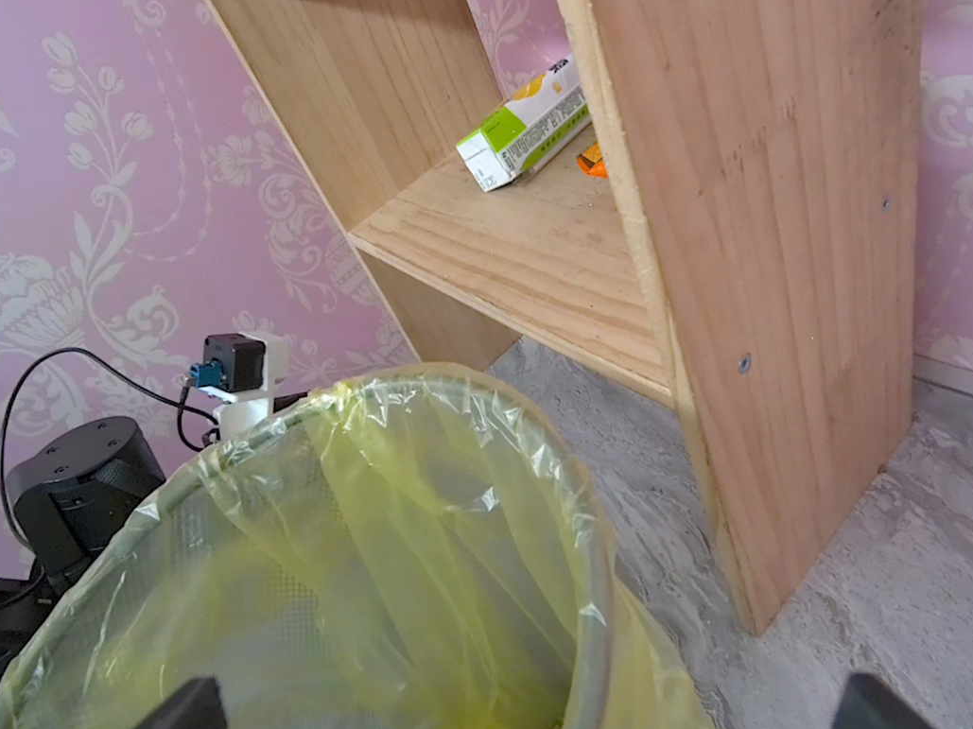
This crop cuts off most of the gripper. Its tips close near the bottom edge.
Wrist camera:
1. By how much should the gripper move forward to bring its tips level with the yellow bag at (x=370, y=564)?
approximately 184 mm
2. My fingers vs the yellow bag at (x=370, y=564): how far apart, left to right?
left by 79 mm
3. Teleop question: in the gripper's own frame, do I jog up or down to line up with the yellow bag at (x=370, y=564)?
down
